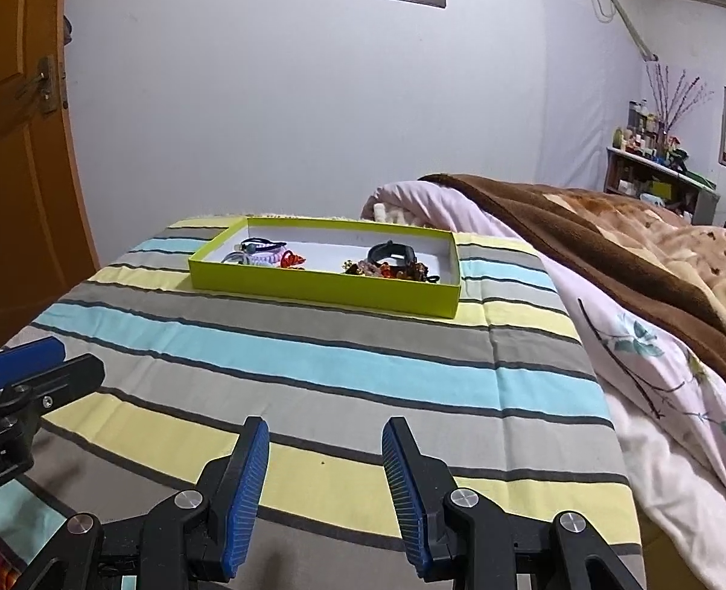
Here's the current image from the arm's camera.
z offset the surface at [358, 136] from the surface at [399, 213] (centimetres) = 60
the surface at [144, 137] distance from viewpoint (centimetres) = 111
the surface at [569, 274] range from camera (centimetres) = 54
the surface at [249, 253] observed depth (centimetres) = 43
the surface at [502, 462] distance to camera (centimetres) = 20
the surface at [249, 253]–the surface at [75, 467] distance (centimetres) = 31
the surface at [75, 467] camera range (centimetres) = 17
